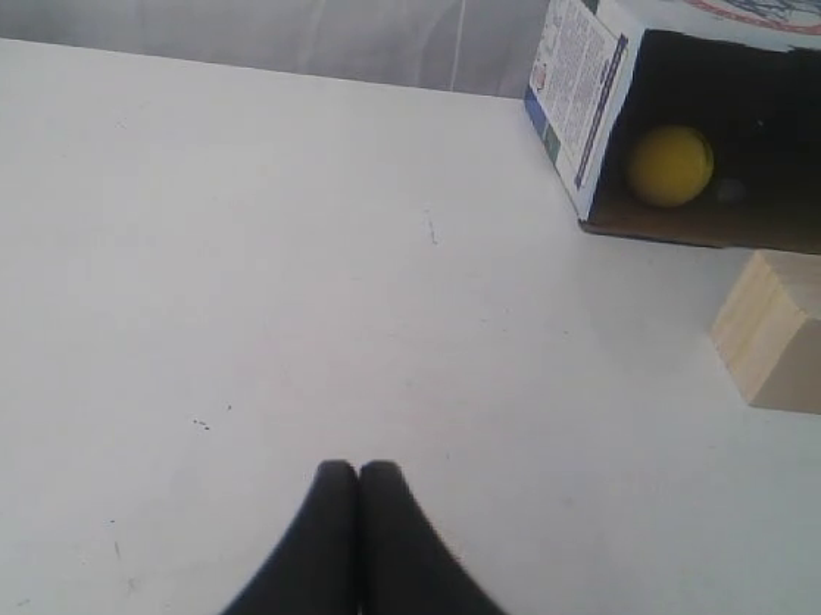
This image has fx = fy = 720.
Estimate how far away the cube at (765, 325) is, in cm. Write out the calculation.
Actual span ≈ 8.1 cm
Edge pixels: (765, 252), (765, 408)
Apparent span = 408 - 252 = 156 px
Depth = focal length * actual span / apparent span = 720 * 8.1 / 156 = 37.4 cm
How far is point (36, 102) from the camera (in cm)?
56.6
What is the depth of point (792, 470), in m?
0.343
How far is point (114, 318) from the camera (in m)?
0.370
